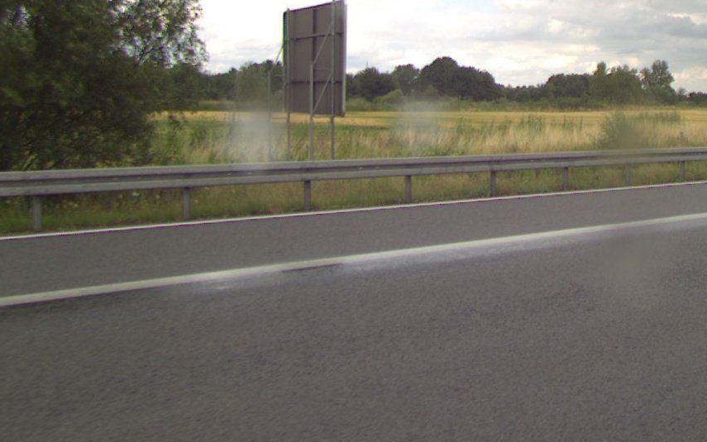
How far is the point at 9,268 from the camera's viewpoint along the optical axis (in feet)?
27.4

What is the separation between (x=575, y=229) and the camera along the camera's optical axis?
1025cm

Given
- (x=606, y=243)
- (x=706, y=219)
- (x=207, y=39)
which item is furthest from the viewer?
(x=207, y=39)

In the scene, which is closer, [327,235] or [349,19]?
[327,235]

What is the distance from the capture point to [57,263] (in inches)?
335

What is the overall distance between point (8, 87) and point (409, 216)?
6003mm

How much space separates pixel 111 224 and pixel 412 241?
4845 millimetres

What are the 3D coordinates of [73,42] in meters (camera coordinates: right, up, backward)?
(-3.98, 2.50, -12.22)

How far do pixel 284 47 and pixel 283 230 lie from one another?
10.7m

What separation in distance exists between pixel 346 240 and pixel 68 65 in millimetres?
5784

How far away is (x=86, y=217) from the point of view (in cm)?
1227

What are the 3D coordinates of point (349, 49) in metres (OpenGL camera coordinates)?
(-0.07, 3.49, -17.33)

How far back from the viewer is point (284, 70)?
20.4 metres

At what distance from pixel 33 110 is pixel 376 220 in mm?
6304

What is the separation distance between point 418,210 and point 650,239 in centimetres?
401

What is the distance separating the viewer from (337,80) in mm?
17746

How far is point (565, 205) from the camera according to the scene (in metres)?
12.8

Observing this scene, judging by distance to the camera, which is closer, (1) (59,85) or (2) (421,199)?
(1) (59,85)

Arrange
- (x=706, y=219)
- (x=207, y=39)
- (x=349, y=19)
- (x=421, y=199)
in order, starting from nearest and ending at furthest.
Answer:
(x=706, y=219), (x=421, y=199), (x=207, y=39), (x=349, y=19)

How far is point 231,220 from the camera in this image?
11735 mm

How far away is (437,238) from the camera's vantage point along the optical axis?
9.63 m

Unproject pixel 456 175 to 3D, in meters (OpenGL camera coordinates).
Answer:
(2.31, 0.97, -18.28)

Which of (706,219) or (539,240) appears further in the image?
(706,219)
